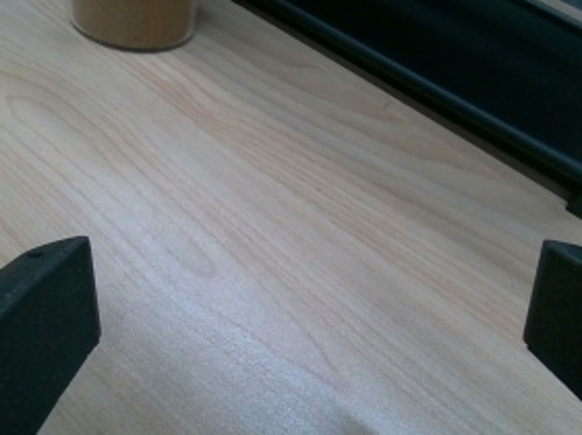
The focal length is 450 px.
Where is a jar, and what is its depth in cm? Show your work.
Location: (133, 7)
Edges: (73, 12), (195, 12)
Apparent size = 195 − 73 = 122 px
Real size ≈ 3.7 cm
Depth = focal length × real size / apparent size = 450 × 3.7 / 122 = 13.6 cm
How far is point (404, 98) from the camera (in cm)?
16.0
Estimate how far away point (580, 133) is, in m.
0.154
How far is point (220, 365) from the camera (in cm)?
8.4
